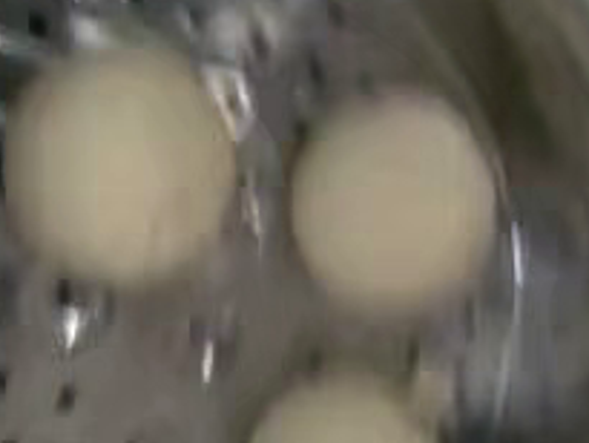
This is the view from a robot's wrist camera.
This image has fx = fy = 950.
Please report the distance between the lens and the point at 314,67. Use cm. About 35.1 cm.
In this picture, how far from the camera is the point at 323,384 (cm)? About 34.7 cm.
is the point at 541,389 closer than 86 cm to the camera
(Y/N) Y.
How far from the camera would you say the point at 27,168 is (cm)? About 28.1 cm.
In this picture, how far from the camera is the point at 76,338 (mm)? About 315 mm.
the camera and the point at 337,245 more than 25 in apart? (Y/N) N.
